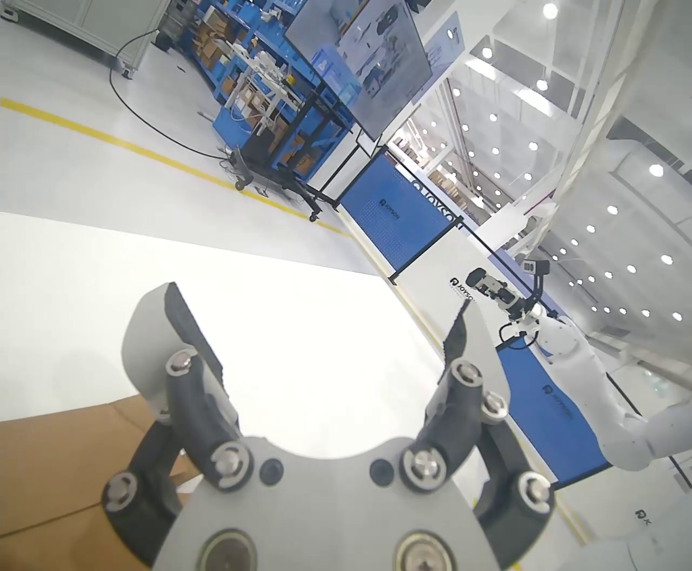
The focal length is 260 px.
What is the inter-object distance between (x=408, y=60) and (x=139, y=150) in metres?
2.269

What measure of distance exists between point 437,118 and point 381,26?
12.561 feet

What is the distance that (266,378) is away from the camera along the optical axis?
0.326 meters

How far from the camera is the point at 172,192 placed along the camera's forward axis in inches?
56.23

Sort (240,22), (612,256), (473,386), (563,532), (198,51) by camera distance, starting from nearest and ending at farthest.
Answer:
(473,386) < (563,532) < (240,22) < (198,51) < (612,256)

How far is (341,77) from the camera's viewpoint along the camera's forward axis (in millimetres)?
1974

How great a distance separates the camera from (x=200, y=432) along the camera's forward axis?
0.066 m

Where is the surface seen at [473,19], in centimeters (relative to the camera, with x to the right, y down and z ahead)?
(161.1, -305.1, 263.8)

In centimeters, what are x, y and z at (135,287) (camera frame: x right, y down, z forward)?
(-21.1, -0.3, 27.4)

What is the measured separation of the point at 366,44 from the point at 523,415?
12.617 ft

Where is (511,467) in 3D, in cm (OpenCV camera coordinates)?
(5.0, 4.9, 6.8)

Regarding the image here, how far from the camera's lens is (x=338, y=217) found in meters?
3.992

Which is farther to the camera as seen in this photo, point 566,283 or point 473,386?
point 566,283

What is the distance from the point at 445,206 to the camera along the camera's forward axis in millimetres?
3324

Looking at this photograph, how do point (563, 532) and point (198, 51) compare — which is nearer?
point (563, 532)

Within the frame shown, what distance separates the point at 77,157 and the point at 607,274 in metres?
7.588

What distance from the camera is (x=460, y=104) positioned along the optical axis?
188.73 inches

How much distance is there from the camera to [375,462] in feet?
0.199

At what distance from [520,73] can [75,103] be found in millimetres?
5611

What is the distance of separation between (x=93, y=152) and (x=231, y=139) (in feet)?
5.493

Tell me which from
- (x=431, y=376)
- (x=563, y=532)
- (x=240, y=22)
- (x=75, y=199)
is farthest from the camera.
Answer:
(x=240, y=22)

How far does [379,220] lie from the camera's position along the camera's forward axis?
376.0cm

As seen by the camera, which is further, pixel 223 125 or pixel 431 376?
pixel 223 125
